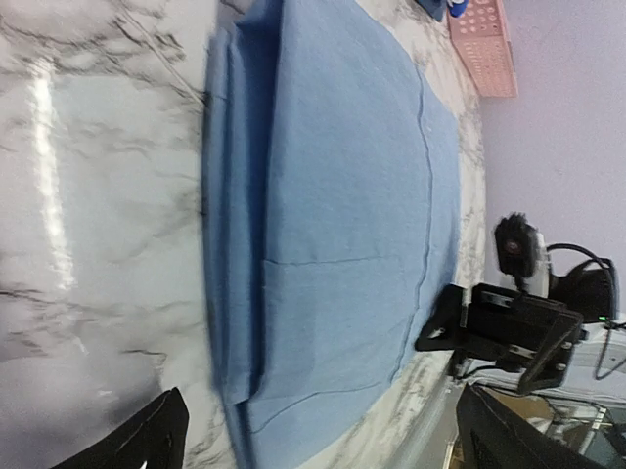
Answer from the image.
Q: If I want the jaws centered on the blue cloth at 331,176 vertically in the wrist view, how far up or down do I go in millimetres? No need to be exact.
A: 58 millimeters up relative to the gripper axis.
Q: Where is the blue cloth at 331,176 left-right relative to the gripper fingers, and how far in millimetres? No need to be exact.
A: Something like 3 millimeters right.
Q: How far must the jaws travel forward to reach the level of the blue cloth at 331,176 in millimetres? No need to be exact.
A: 61 millimeters ahead.
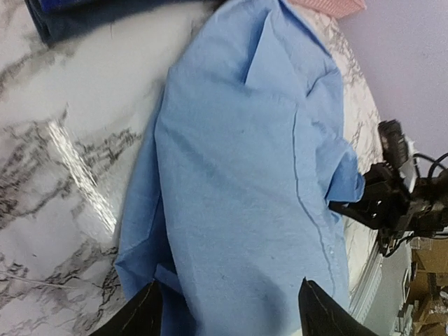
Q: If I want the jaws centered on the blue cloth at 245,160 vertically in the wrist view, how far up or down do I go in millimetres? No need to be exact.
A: 23 millimeters up relative to the gripper axis.
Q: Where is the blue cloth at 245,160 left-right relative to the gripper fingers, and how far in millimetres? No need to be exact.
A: Something like 11 millimeters right.
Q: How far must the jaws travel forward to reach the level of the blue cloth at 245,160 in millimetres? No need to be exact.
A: 99 millimeters ahead.
